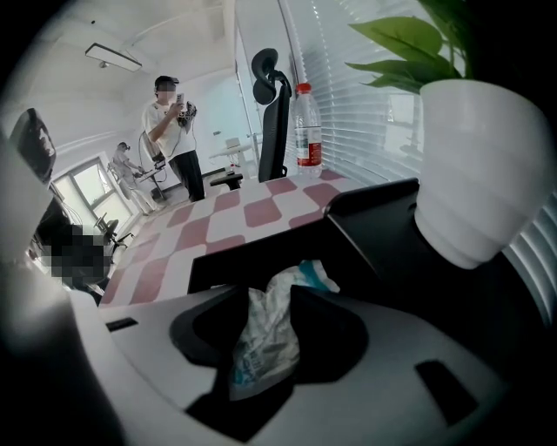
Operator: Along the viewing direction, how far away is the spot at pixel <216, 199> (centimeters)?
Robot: It's 33.3 centimeters away.
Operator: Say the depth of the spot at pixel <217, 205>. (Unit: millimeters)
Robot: The spot at pixel <217, 205> sits about 307 millimeters away.
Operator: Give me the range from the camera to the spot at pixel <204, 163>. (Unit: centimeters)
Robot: Its depth is about 310.0 centimeters.
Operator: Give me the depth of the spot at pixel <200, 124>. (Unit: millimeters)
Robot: It's roughly 2505 millimeters from the lens.
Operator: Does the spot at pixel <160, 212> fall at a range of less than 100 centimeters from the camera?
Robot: no
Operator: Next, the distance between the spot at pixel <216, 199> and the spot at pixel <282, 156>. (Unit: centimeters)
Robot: Best guess: 24.2 centimeters.
